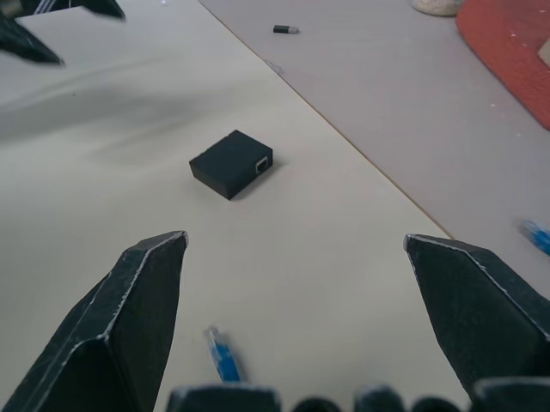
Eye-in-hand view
[request] Please tell me the depth of the spot at pixel (161, 352) as seen from the camera. Give it in mm. Tell me briefly.
[reply] 75 millimeters or so.
[request] Please tell me the depth of the spot at pixel (311, 174) as seen from the camera. Give it in mm. Tell me briefly.
[reply] 281 millimeters or so.
[request] Please tell me the depth of the spot at pixel (146, 385) as seen from the camera. Give it in mm. Tell me briefly.
[reply] 66 millimeters or so.
[request] Please tell me the depth of the spot at pixel (243, 211) as seen from the camera. Give it in mm. Tell me briefly.
[reply] 258 millimeters or so.
[request] Please tell me the depth of the spot at pixel (320, 166) as seen from the camera. Give it in mm. Tell me briefly.
[reply] 288 millimeters or so.
